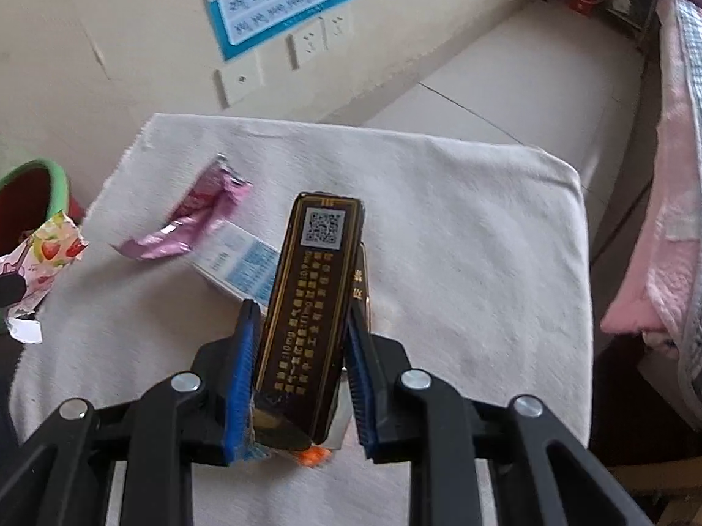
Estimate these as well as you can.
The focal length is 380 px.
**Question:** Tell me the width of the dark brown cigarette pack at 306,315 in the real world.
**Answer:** Approximately 0.024 m.

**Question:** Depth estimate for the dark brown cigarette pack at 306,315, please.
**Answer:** 0.107 m, roughly.

